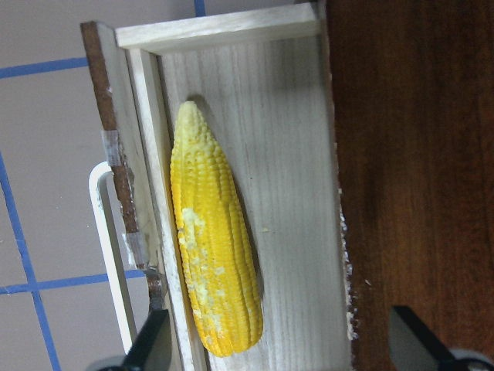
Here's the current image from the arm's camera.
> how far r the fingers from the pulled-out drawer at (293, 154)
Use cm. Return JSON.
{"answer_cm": 15.8}
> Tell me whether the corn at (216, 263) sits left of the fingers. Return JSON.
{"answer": true}
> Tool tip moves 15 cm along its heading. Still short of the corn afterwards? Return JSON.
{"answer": false}
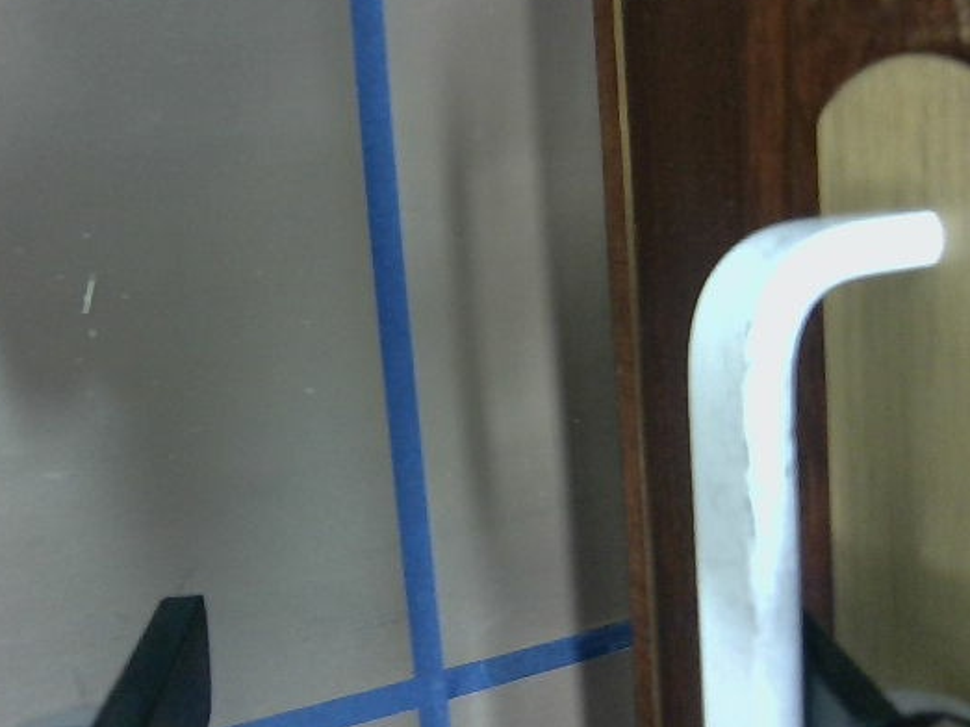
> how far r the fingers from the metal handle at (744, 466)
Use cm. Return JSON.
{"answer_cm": 6.0}
